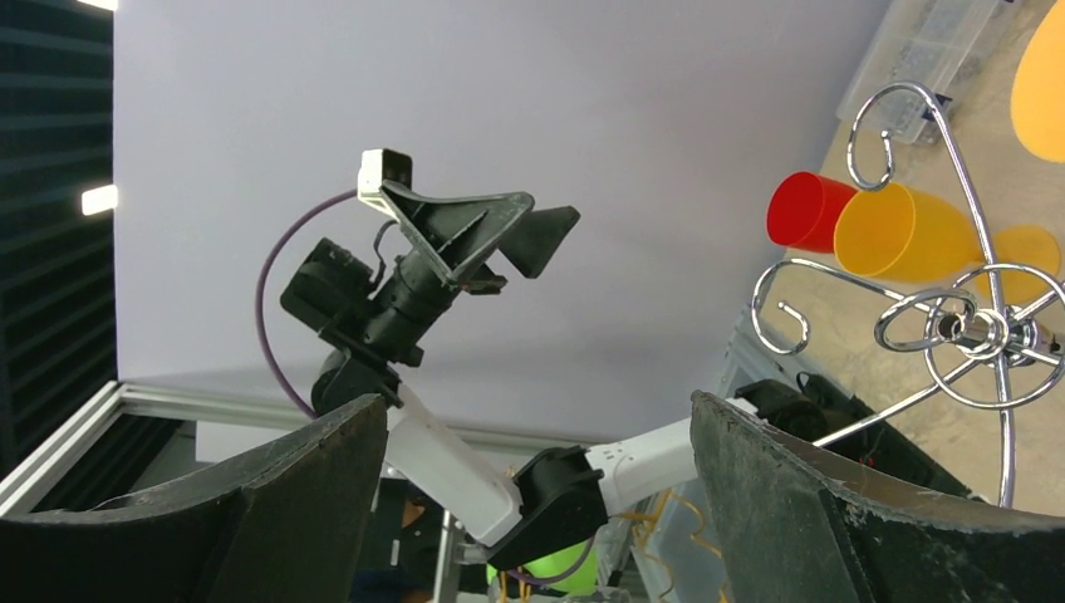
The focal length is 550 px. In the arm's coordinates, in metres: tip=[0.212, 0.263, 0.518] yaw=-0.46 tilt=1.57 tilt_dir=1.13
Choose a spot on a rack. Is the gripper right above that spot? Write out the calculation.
Rack: pixel (996, 333)
Where the gripper would land: right of the picture
Error right in the picture ≈ 0.026 m, ignoring height (the point only appears left of the landing spot because of the viewpoint)
Error up in the picture ≈ 0.045 m
Picture right, in the arm's axes = (cos(yaw), sin(yaw)) = (cos(-0.46), sin(-0.46)) = (0.896, -0.444)
Picture up, in the arm's axes = (-sin(yaw), cos(yaw)) = (0.444, 0.896)
Move = error right × picture right + error up × picture up = 0.026 × (0.896, -0.444) + 0.045 × (0.444, 0.896) = (0.043, 0.029) m
Goal = tip + move = (0.212, 0.263) + (0.043, 0.029) = (0.255, 0.292) m
Length of the move = √(0.043² + 0.029²) = 0.052 m
Lined up (within 0.02 m)? 0.052 ≥ 0.02, so no
